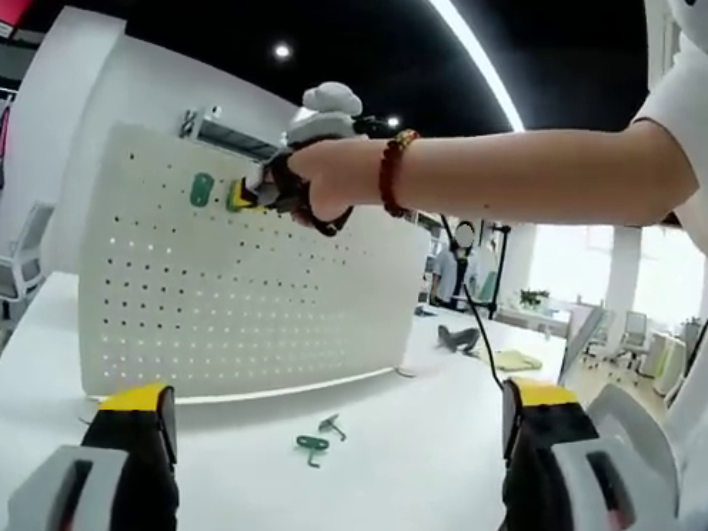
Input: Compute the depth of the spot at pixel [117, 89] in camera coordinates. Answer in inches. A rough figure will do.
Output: It's about 66in away.
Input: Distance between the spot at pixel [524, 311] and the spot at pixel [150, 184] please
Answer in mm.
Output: approx 3764mm
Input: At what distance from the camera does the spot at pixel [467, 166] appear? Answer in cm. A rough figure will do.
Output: The depth is 17cm.
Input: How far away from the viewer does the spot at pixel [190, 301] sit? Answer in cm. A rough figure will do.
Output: Close to 36cm.
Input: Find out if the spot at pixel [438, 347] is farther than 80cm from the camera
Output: yes
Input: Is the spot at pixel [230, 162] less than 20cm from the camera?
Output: no
